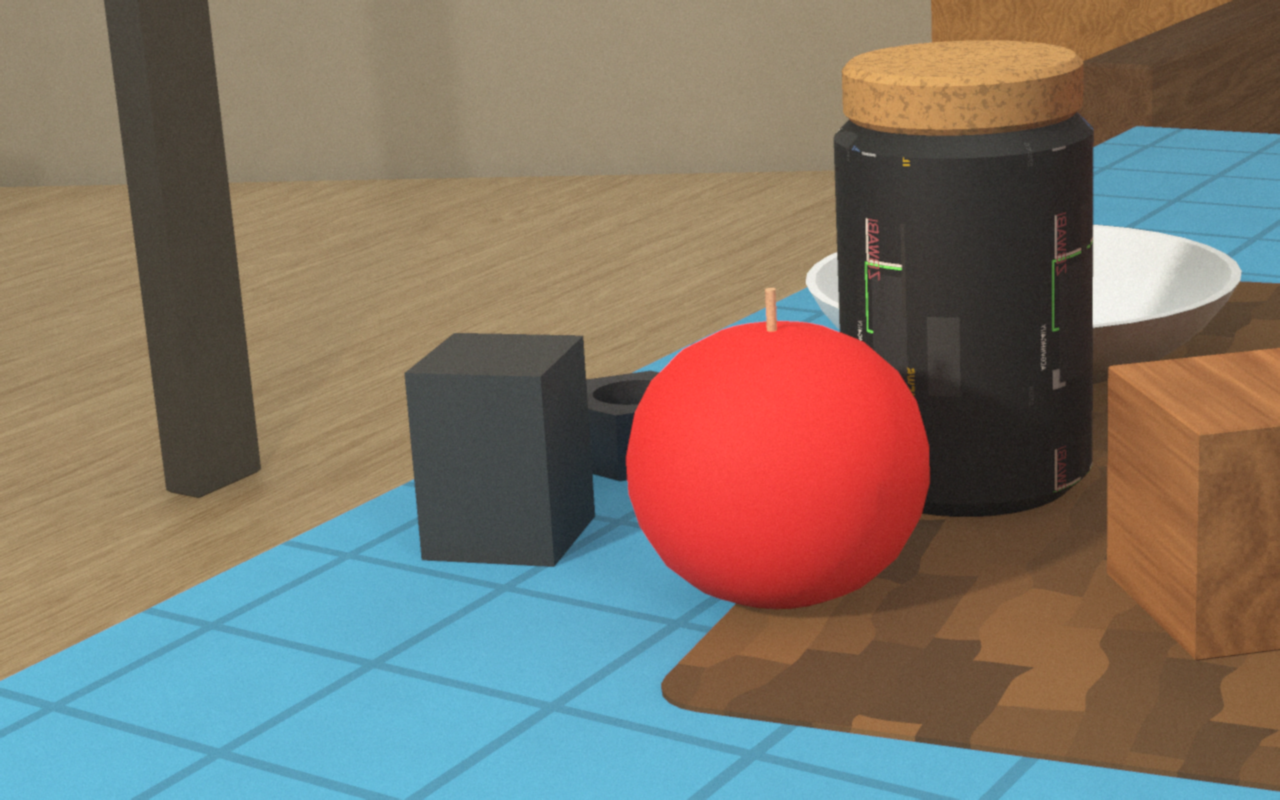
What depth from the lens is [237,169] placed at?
4377 mm

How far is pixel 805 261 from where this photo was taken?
3524 mm

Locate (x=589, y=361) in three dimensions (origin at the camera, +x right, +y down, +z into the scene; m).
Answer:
(-0.069, -0.053, 3.061)

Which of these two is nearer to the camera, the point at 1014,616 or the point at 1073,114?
the point at 1014,616

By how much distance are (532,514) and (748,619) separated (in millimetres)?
72

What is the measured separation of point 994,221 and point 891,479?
87 millimetres

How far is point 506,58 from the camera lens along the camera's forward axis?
421.6 cm

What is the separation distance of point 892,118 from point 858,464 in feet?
0.347

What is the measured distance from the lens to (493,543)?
59.4 centimetres

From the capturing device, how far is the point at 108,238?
13.023 feet

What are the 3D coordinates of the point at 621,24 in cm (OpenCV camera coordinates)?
(-3.4, -69.6, 415.8)

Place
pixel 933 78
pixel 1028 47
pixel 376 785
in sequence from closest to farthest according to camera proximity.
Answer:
pixel 376 785 < pixel 933 78 < pixel 1028 47

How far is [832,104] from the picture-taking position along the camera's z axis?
4135 mm

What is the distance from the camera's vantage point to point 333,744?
0.497 m

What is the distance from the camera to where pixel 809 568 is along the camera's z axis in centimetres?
52.4

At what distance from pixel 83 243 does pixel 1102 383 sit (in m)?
3.432
